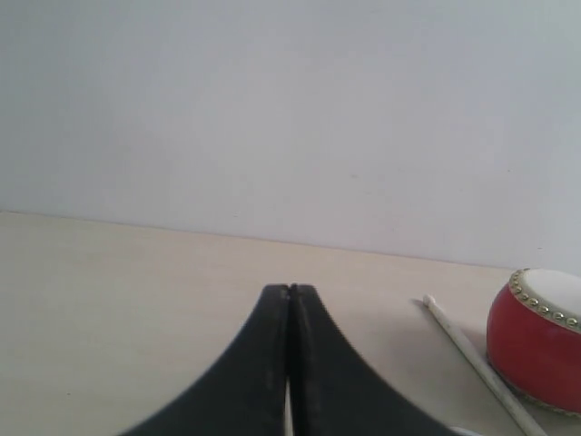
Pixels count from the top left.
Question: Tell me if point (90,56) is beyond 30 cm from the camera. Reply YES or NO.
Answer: YES.

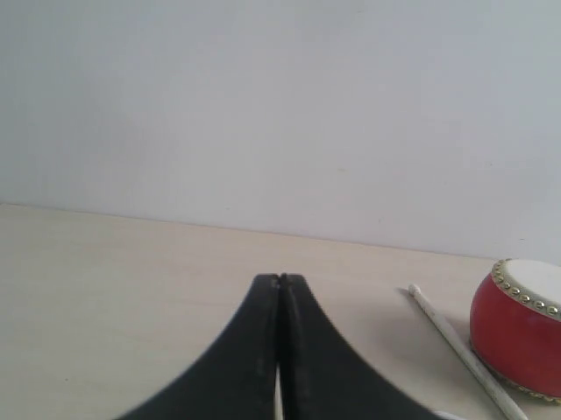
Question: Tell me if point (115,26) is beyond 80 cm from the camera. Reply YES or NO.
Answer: NO.

